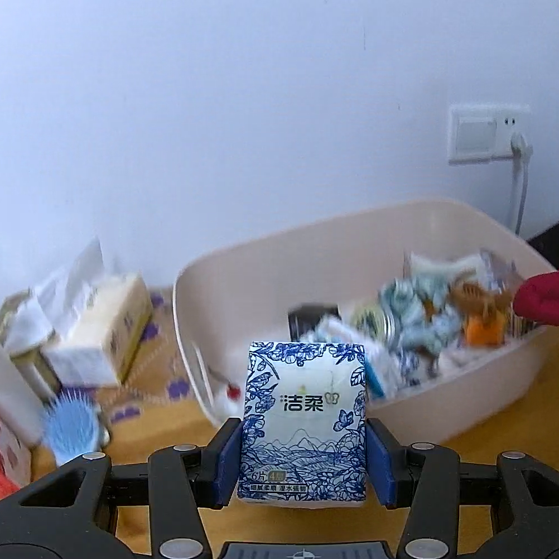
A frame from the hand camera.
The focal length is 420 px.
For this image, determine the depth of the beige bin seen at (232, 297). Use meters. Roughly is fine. 0.39
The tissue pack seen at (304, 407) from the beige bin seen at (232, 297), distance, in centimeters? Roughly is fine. 27
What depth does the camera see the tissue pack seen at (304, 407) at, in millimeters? 137
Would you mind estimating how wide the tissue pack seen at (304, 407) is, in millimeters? 40
